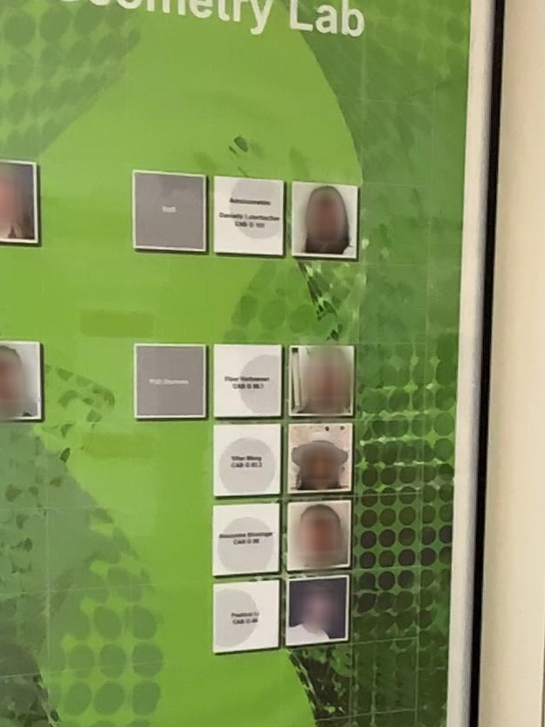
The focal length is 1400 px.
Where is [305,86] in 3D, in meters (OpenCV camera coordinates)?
(0.04, -0.28, 1.48)

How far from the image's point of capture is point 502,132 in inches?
62.7

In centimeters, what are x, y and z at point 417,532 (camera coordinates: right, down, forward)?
(16, 19, 155)

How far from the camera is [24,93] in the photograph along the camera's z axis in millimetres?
1382

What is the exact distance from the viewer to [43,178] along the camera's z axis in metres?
1.39

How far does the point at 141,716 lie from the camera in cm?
145

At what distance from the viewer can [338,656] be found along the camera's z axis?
5.01 feet

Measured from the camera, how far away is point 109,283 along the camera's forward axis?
1.42 metres

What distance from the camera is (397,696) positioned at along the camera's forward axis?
1.56m

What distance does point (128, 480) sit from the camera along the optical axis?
4.72 ft

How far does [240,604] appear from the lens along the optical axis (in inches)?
58.4

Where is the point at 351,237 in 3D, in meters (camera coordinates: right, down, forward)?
(0.08, -0.13, 1.51)
